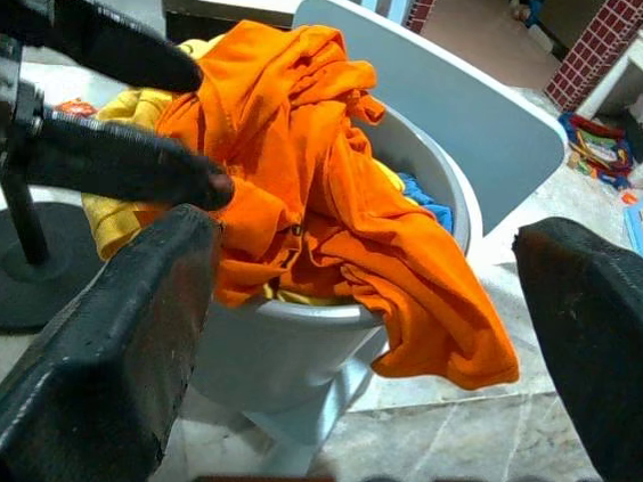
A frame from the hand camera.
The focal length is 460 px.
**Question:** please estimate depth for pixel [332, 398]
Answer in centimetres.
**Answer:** 62.8

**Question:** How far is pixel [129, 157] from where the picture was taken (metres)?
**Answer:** 0.149

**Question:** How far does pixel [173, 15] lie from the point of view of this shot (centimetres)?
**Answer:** 86.5

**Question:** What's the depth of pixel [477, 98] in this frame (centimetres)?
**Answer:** 52.6

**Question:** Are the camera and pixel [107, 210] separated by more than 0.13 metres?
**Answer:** Yes.

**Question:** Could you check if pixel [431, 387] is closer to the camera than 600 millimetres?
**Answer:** No.

